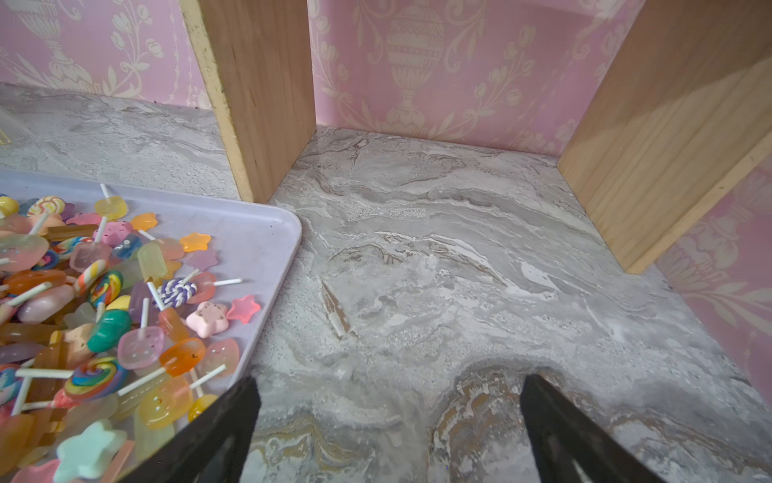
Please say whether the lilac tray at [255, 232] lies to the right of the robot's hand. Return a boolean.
False
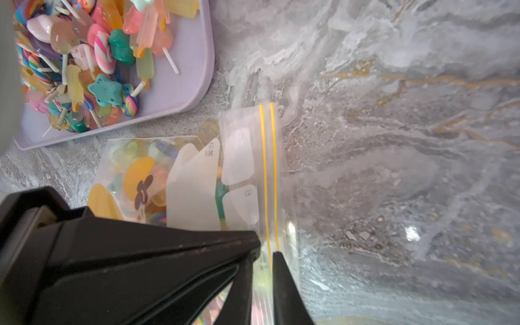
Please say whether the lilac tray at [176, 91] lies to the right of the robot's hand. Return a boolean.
False
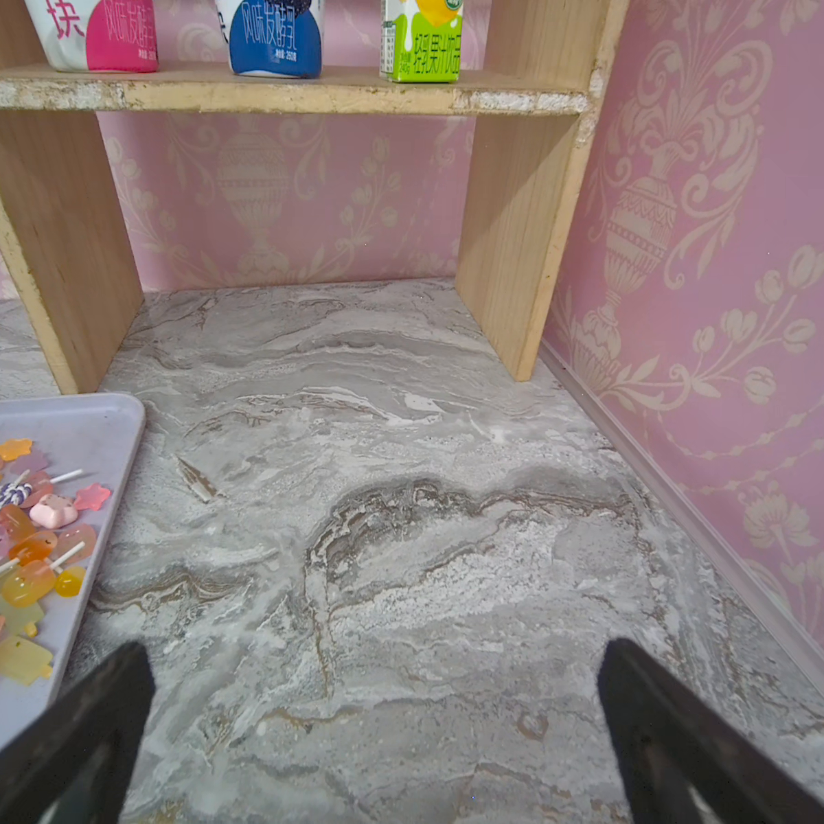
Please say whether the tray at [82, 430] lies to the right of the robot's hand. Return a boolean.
False
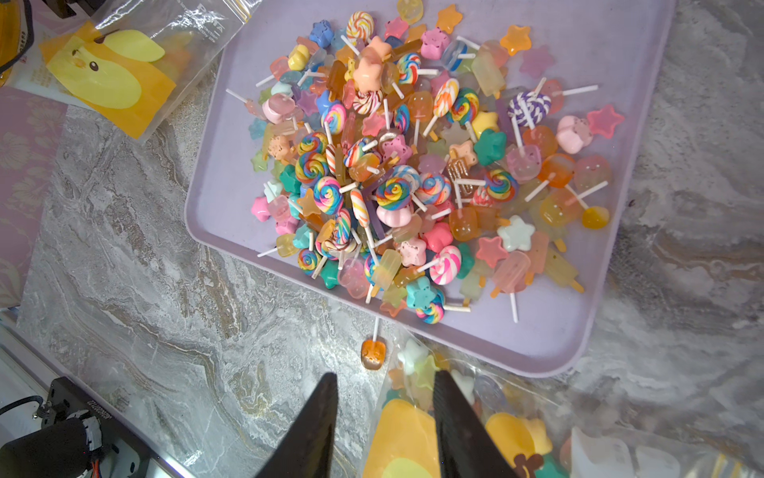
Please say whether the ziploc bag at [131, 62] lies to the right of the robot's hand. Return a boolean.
False
